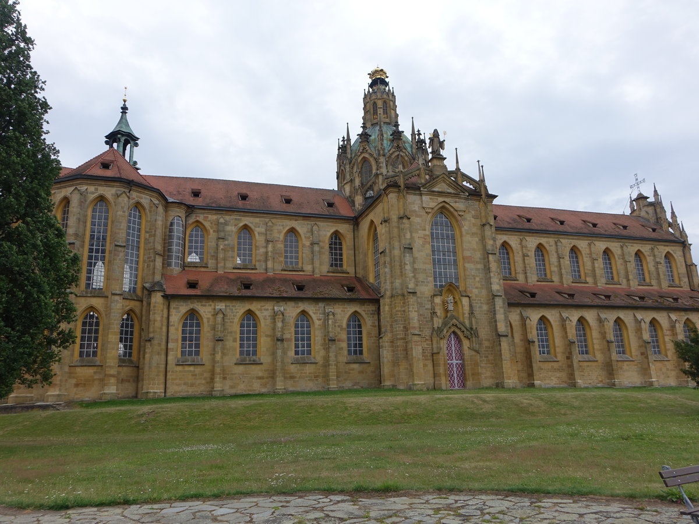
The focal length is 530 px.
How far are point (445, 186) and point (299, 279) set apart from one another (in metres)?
14.0

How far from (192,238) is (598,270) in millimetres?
39347

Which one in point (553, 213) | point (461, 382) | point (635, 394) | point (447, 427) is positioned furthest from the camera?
point (553, 213)

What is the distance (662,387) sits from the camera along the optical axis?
44.0 metres

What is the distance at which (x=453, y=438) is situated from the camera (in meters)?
18.4

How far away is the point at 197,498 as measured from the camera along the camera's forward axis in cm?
1027

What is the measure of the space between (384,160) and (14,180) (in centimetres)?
3417

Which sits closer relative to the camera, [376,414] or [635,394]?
[376,414]

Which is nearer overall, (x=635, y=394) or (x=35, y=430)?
(x=35, y=430)

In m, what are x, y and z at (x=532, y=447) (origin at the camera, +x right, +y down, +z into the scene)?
(5.52, 5.61, 16.03)

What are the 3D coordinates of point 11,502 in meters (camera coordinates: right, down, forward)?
(-6.66, 4.74, 10.44)

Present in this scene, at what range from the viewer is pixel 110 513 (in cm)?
932

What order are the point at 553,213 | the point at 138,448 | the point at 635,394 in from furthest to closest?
the point at 553,213
the point at 635,394
the point at 138,448

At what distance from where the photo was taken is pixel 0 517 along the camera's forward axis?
369 inches

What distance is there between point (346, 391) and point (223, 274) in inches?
545

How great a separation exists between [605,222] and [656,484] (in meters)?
52.5

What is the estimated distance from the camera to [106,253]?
36.4 metres

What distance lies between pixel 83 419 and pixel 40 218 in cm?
1103

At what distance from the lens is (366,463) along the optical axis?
13.7 metres

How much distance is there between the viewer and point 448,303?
39.8m

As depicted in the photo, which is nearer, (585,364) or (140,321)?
(140,321)

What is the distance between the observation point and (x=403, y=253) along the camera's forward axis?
39125 millimetres

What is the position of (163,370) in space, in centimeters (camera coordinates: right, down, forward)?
(-1259, 737, 3597)
